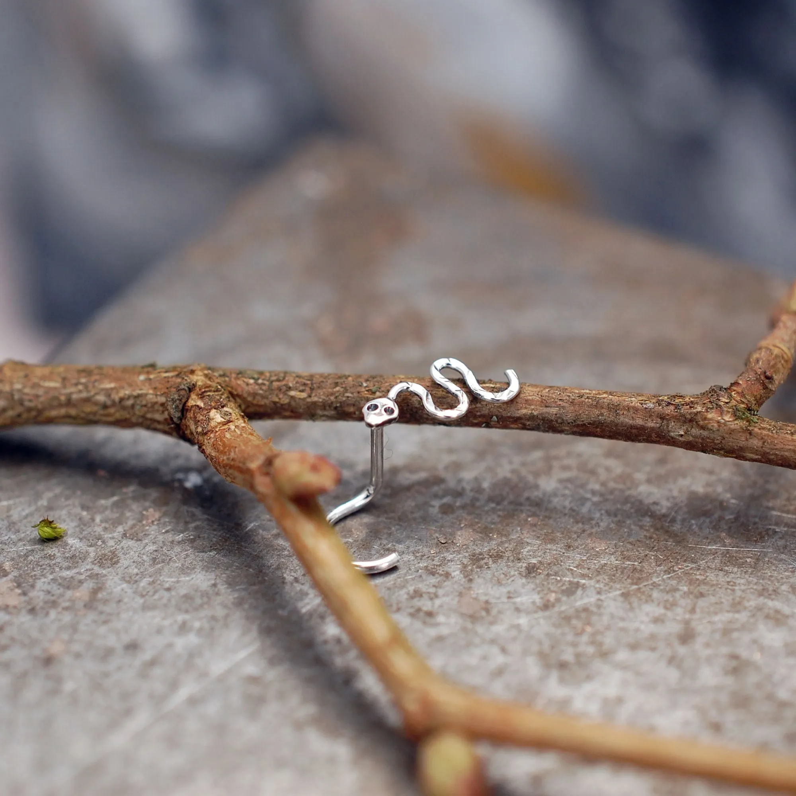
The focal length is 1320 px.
the silver jewelry @ 390,414 depth (from camera) (cm): 8.8
